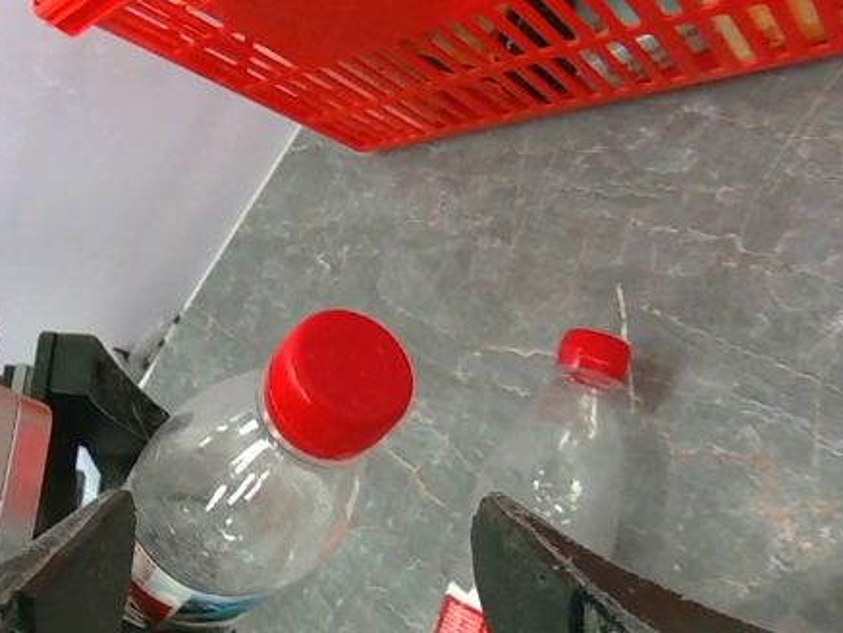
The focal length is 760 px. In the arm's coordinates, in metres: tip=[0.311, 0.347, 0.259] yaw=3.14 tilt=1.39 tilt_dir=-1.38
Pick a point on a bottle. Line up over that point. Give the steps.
Bottle: pixel (244, 485)
Going straight down, the gripper lands at: (729, 629)
Offset right in the picture ≈ -0.037 m
Offset up in the picture ≈ 0.019 m
Picture right, in the arm's axes = (cos(yaw), sin(yaw)) = (cos(3.14), sin(3.14)) = (-1.000, 0.002)
Picture up, in the arm's axes = (-sin(yaw), cos(yaw)) = (-0.002, -1.000)
Move = offset right * picture right + offset up * picture up = -0.037 * (-1.000, 0.002) + 0.019 * (-0.002, -1.000) = (0.037, -0.019) m
Target = tip + move = (0.311, 0.347) + (0.037, -0.019) = (0.348, 0.328) m
Distance to move = sqrt(0.037^2 + (-0.019)^2) = 0.042 m
Lined up before the move (within 0.02 m)? 0.042 >= 0.02, so no
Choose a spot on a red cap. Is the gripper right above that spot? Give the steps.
Red cap: pixel (338, 386)
Going straight down, the gripper lands at: (729, 629)
Offset right in the picture ≈ 0.006 m (as if seen from straight overhead; perspective puts the point's pixel left of the landing spot)
Offset up in the picture ≈ 0.027 m
Picture right, in the arm's axes = (cos(yaw), sin(yaw)) = (cos(3.14), sin(3.14)) = (-1.000, 0.002)
Picture up, in the arm's axes = (-sin(yaw), cos(yaw)) = (-0.002, -1.000)
Move = offset right * picture right + offset up * picture up = 0.006 * (-1.000, 0.002) + 0.027 * (-0.002, -1.000) = (-0.006, -0.027) m
Target = tip + move = (0.311, 0.347) + (-0.006, -0.027) = (0.305, 0.320) m
Distance to move = sqrt((-0.006)^2 + (-0.027)^2) = 0.028 m
Lined up (within 0.02 m)? 0.028 >= 0.02, so no
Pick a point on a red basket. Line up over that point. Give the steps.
Red basket: pixel (377, 49)
Going straight down, the gripper lands at: (729, 629)
Offset right in the picture ≈ -0.070 m
Offset up in the picture ≈ 0.296 m
Picture right, in the arm's axes = (cos(yaw), sin(yaw)) = (cos(3.14), sin(3.14)) = (-1.000, 0.002)
Picture up, in the arm's axes = (-sin(yaw), cos(yaw)) = (-0.002, -1.000)
Move = offset right * picture right + offset up * picture up = -0.070 * (-1.000, 0.002) + 0.296 * (-0.002, -1.000) = (0.069, -0.296) m
Target = tip + move = (0.311, 0.347) + (0.069, -0.296) = (0.380, 0.051) m
Distance to move = sqrt(0.069^2 + (-0.296)^2) = 0.304 m
Lined up before the move (within 0.02 m)? 0.304 >= 0.02, so no
